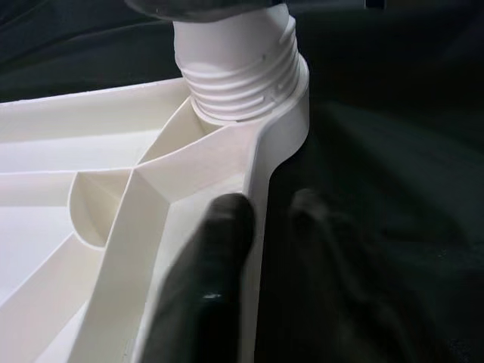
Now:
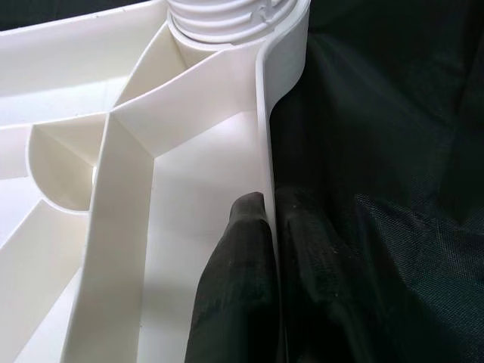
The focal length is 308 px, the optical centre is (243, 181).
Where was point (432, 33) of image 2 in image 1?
[437, 89]
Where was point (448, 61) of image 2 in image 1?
[453, 113]
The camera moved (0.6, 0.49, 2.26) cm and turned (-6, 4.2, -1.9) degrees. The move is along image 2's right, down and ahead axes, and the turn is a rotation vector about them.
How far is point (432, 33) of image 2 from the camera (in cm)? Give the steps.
Match in image 1: (437, 89)
Lens distortion: small
Without the rotation = (437, 89) rotated by (6, -4.2, 1.9) degrees = (416, 64)
Shift in y = 64 − 33 = 31 px
Pixels from centre = 64 − 181 = -117 px
Depth = (focal length × move down − pixels from centre × move ahead) ÷ shift = (308 × 0.49 − (-117) × 2.26) ÷ 31 = (150.92 − (-264.42)) ÷ 31 = 415.34 ÷ 31 = 13.4 cm
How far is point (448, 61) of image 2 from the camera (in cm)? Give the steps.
Match in image 1: (453, 113)
Lens distortion: small
Without the rotation = (453, 113) rotated by (6, -4.2, 1.9) degrees = (429, 89)
Shift in y = 89 − 61 = 28 px
Pixels from centre = 89 − 181 = -92 px
Depth = (focal length × move down − pixels from centre × move ahead) ÷ shift = (308 × 0.49 − (-92) × 2.26) ÷ 28 = (150.92 − (-207.92)) ÷ 28 = 358.84 ÷ 28 = 12.8 cm
